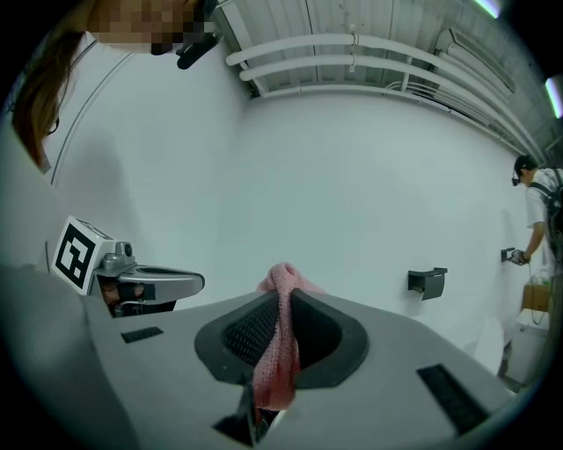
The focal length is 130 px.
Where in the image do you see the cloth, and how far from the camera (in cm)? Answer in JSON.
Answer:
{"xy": [278, 337], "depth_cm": 9.1}

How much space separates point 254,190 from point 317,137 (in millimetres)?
519

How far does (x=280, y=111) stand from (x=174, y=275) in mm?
1216

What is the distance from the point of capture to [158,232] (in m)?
0.422

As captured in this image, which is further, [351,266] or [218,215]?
[218,215]

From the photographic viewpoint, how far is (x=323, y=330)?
6.1 cm

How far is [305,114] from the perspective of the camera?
0.809 meters

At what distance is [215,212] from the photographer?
728 millimetres

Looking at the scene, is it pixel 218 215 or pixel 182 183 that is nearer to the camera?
pixel 182 183

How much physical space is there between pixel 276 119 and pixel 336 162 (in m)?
0.587

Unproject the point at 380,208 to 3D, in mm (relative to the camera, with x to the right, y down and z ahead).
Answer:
(492, -79, 581)

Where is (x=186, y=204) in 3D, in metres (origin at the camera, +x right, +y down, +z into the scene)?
(-0.450, -0.095, 0.549)

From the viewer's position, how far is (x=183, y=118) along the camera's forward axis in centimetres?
46.1

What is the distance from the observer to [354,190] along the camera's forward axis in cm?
63.0

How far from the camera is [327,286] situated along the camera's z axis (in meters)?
0.570

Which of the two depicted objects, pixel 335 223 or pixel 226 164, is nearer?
pixel 335 223

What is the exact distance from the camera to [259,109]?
3.041 feet

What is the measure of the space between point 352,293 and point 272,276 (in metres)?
0.605
